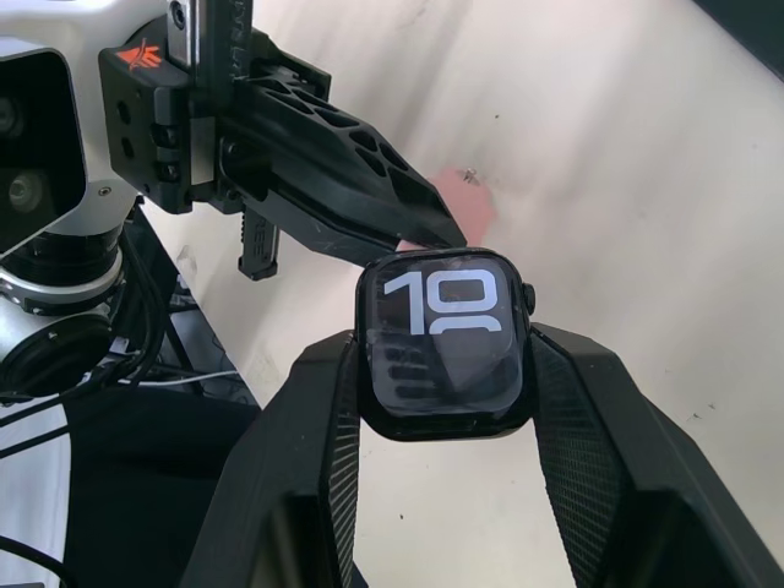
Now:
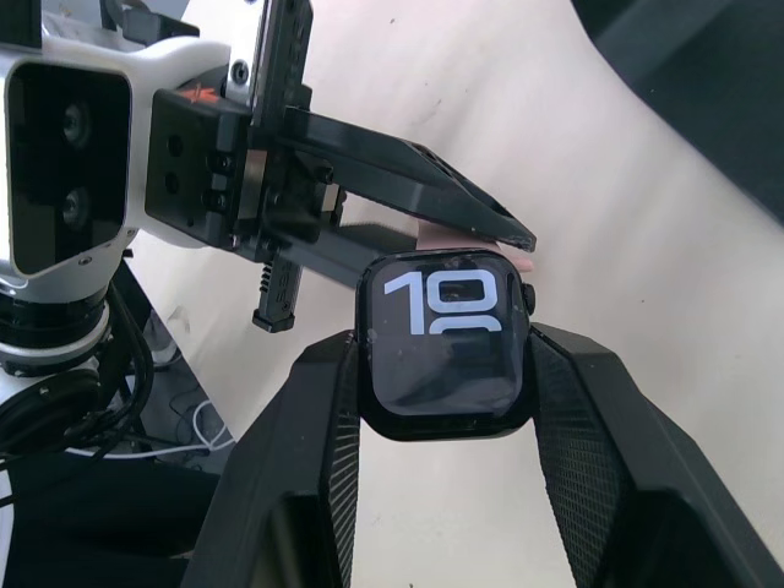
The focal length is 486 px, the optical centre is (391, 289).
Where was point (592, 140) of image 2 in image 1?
[600, 28]
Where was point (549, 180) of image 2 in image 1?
[549, 83]
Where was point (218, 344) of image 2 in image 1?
[222, 284]
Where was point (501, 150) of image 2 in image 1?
[496, 51]
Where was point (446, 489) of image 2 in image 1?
hidden
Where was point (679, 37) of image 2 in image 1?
out of view
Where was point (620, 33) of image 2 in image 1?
out of view
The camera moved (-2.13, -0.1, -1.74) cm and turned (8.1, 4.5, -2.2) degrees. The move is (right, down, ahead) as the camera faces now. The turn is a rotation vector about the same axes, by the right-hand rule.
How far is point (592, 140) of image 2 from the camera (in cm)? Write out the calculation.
In image 1: (600, 28)
Lens distortion: small
Corrected for the turn = (600, 28) rotated by (-8.1, -4.5, 2.2) degrees = (553, 123)
Disparity in x = 553 - 592 = -39 px
Pixels from centre = 553 - 391 = 162 px
Depth = (focal length * move right - pixels from centre * move ahead) / disparity = (486 * (-2.13) - 162 * (-1.74)) / (-39) = (-1035.18 - (-281.88)) / (-39) = -753.3 / (-39) = 19.3 cm
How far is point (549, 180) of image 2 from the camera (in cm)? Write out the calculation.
In image 1: (549, 83)
Lens distortion: small
Corrected for the turn = (549, 83) rotated by (-8.1, -4.5, 2.2) degrees = (507, 168)
Disparity in x = 507 - 549 = -42 px
Pixels from centre = 507 - 391 = 116 px
Depth = (focal length * move right - pixels from centre * move ahead) / disparity = (486 * (-2.13) - 116 * (-1.74)) / (-42) = (-1035.18 - (-201.84)) / (-42) = -833.34 / (-42) = 19.8 cm
